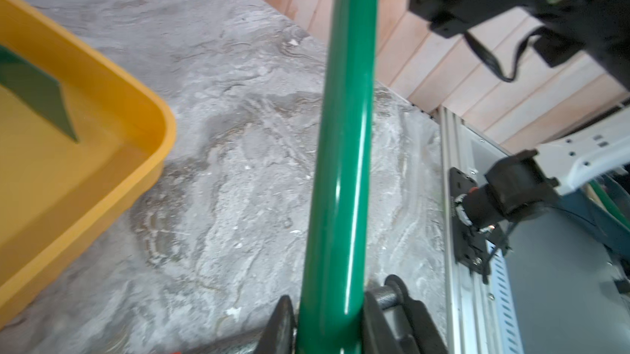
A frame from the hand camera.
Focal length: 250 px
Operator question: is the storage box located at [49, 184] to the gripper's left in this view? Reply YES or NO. YES
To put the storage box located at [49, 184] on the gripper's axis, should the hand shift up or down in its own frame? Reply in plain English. In the gripper's own frame, pointing straight at the storage box located at [49, 184] requires the gripper to move down.
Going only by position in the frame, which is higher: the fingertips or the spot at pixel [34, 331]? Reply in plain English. The fingertips are higher in the frame.
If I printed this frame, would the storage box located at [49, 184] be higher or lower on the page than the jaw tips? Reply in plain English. In the frame, the storage box located at [49, 184] appears higher than the jaw tips.
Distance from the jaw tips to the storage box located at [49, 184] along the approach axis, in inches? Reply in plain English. The forward distance from the fingertips along the gripper's pointing direction to the storage box located at [49, 184] is 5.1 in.
